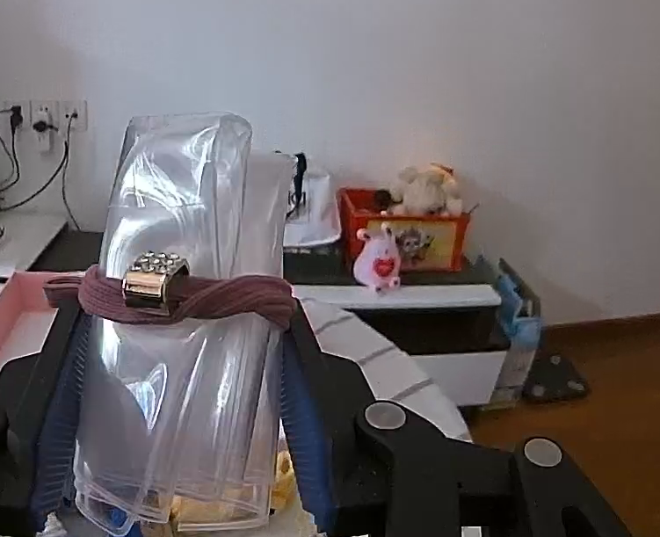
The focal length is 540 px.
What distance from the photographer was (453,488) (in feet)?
0.236

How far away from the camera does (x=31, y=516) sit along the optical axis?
6.1 cm

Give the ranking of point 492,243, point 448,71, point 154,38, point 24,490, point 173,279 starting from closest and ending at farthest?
1. point 24,490
2. point 173,279
3. point 154,38
4. point 448,71
5. point 492,243

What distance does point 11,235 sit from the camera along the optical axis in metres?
1.249

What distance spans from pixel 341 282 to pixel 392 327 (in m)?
0.172

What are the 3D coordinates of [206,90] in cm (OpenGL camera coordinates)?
(-31.0, 45.8, -132.4)

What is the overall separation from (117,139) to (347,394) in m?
1.412

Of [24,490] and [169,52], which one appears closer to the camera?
[24,490]

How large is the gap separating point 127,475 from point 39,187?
1490 millimetres

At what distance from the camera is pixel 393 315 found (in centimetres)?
133.3

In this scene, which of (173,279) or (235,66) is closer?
(173,279)

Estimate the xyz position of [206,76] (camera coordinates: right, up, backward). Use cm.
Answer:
(-30.6, 49.1, -130.6)

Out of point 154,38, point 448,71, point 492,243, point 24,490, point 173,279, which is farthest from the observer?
point 492,243

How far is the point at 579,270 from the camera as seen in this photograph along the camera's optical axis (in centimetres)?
179.1

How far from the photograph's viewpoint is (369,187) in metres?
1.520

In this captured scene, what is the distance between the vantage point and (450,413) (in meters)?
0.448

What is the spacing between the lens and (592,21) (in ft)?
4.663

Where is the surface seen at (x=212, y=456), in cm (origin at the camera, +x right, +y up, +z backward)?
(-2.1, -3.8, -10.3)

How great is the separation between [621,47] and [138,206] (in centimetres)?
181.4

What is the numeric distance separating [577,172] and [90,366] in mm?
1779

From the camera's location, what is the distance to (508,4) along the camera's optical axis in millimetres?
1362

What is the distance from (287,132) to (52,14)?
0.708m

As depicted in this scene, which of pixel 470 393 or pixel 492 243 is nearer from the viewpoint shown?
pixel 470 393
